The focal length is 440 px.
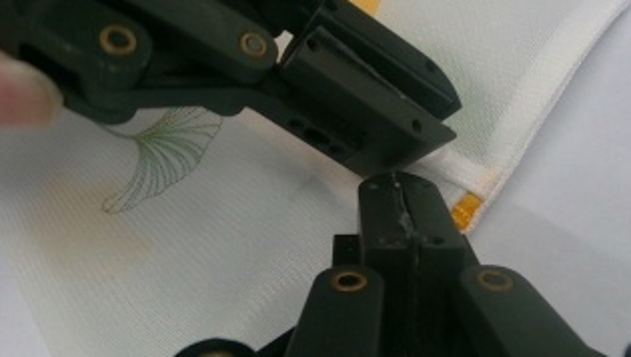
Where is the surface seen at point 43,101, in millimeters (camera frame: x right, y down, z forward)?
(-47, -13, 81)

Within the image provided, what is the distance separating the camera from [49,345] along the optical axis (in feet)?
0.452

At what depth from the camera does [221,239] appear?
12.9 cm

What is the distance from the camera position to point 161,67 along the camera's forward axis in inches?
3.28

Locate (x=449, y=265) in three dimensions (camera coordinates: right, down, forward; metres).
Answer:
(0.020, 0.013, 0.062)

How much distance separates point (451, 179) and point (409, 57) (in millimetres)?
31

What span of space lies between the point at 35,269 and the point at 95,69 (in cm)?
10.6

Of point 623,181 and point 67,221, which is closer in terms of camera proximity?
point 623,181

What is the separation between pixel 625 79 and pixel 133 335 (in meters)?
0.150

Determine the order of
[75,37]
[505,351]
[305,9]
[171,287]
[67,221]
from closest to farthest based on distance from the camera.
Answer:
[505,351], [75,37], [305,9], [171,287], [67,221]

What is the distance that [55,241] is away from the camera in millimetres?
152

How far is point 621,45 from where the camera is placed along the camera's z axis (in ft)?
0.346

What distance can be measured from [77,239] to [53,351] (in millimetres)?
34

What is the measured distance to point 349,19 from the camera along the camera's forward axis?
96 millimetres

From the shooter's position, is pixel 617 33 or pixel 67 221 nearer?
pixel 617 33

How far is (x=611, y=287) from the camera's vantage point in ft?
0.287

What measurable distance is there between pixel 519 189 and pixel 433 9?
0.062m

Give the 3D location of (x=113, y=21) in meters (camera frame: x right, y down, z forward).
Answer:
(-0.033, -0.026, 0.075)

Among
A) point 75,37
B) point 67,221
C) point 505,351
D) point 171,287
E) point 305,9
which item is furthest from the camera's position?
point 67,221

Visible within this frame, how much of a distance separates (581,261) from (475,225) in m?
0.024

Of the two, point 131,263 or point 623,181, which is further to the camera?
point 131,263

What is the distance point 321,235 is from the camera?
11.6cm

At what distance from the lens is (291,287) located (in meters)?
0.114
